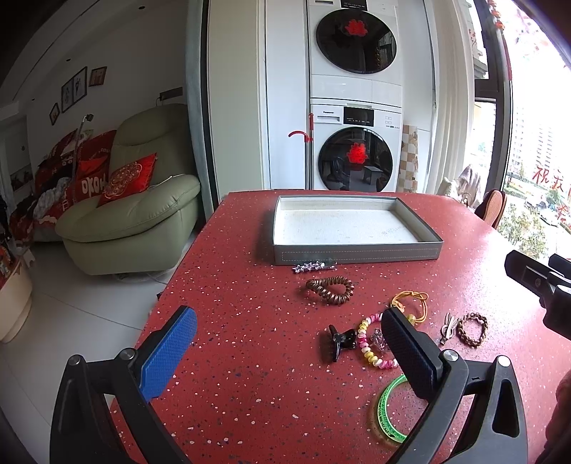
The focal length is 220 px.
Operator: Kindly provide the distance between the red table @ (231, 286) and the spot at (176, 109).
a) 0.383 meters b) 1.576 meters c) 0.777 meters
Robot: b) 1.576 meters
Operator: Depth ordering question: the spot at (294, 174) in front of the red table @ (231, 286) relative to the camera?
a) Yes b) No
Robot: b) No
Operator: What's the camera depth reading for the spot at (101, 213)?
a) 1.736 meters b) 0.855 meters c) 0.421 meters
Robot: b) 0.855 meters
Operator: In three-dimensional space, how far apart are the spot at (101, 213) and the spot at (380, 334)?
a) 2.666 meters b) 0.628 meters c) 1.294 meters
Robot: c) 1.294 meters
Operator: The spot at (328, 107) to the spot at (148, 201), how far?
a) 0.421 meters b) 0.682 meters c) 1.103 meters d) 1.784 meters
Robot: c) 1.103 meters
Operator: How far is the spot at (380, 334) from me, looking through this camera?
a) 0.133 meters b) 0.085 meters c) 0.209 meters
Robot: c) 0.209 meters
Operator: Estimate how far from the lens the spot at (328, 107) is.
a) 0.596 meters b) 1.111 meters
Robot: b) 1.111 meters
